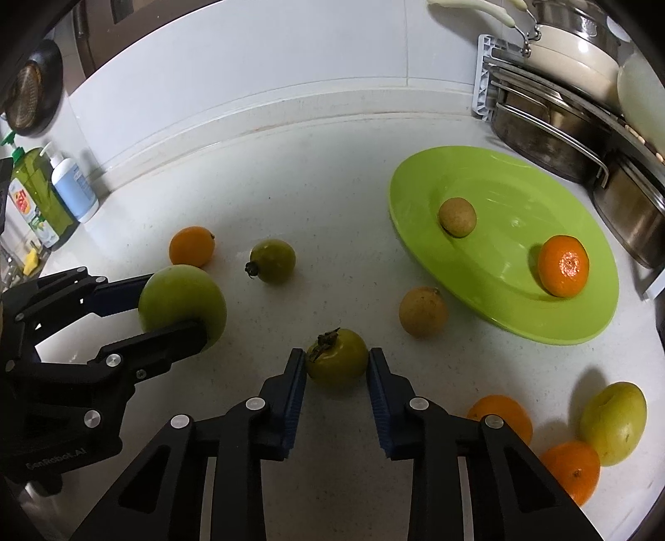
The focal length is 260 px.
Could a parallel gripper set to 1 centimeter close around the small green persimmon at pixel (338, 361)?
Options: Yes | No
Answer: No
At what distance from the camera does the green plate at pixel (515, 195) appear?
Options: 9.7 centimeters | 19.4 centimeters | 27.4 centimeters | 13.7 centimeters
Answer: 19.4 centimeters
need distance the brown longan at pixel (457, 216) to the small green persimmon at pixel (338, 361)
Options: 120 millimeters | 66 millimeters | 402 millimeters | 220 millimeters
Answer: 120 millimeters
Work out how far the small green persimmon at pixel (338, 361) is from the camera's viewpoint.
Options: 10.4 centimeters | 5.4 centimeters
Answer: 10.4 centimeters
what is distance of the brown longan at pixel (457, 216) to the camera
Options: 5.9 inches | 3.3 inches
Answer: 5.9 inches
